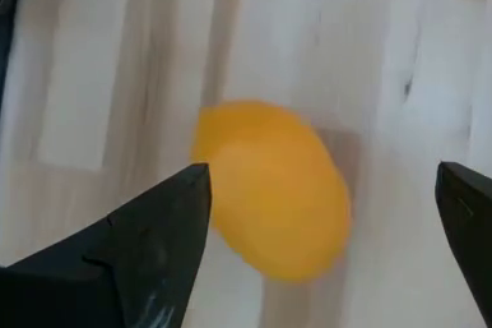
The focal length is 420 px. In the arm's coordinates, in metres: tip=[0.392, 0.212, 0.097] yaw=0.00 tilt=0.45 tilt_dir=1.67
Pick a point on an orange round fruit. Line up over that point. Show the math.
Orange round fruit: at (274, 186)
Spot straight below the gripper: (319, 172)
Offset right in the picture ≈ -0.017 m
Offset up in the picture ≈ -0.005 m
Picture right, in the arm's axes = (cos(yaw), sin(yaw)) = (cos(0.00), sin(0.00)) = (1.000, 0.000)
Picture up, in the arm's axes = (-sin(yaw), cos(yaw)) = (0.000, 1.000)
Move = offset right × picture right + offset up × picture up = -0.017 × (1.000, 0.000) + (-0.005) × (0.000, 1.000) = (-0.017, -0.005) m
New position = tip + move = (0.392, 0.212) + (-0.017, -0.005) = (0.375, 0.207) m
Distance to move = √((-0.017)² + (-0.005)²) = 0.018 m
Already lined up (within 0.02 m)? 0.018 < 0.02, so yes
